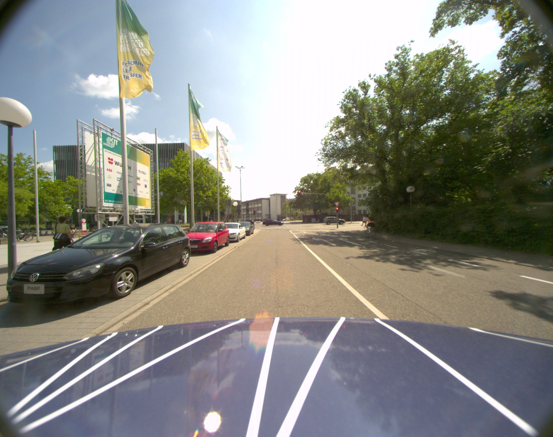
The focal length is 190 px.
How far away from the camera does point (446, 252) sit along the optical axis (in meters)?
9.04

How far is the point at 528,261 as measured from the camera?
6.75 metres

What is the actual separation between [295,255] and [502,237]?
9.05 metres

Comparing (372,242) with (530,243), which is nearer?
(530,243)

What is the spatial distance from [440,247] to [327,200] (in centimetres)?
4901

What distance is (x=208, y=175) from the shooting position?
28790 mm

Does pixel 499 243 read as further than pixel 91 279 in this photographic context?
Yes

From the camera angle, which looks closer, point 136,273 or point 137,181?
point 136,273

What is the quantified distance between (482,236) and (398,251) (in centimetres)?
384

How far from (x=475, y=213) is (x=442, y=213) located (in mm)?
2262

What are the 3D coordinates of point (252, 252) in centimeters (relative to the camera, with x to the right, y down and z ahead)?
(-129, 166, 1008)

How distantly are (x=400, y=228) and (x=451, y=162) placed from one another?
18.0ft

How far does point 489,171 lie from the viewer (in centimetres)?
842

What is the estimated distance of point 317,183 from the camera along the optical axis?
2393 inches

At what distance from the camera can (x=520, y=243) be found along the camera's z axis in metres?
7.85

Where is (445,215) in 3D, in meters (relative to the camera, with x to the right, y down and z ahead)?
(9.65, -0.30, 11.17)

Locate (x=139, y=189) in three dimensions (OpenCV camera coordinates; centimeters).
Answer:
(-701, -157, 988)

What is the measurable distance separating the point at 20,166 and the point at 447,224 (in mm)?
54173

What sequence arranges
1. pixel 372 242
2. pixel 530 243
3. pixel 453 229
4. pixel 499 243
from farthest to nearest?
pixel 372 242
pixel 453 229
pixel 499 243
pixel 530 243

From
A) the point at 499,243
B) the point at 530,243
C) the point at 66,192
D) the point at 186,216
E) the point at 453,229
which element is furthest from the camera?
the point at 186,216

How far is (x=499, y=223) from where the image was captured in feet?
28.2

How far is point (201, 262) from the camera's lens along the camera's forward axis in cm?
794

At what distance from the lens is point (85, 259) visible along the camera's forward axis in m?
3.96
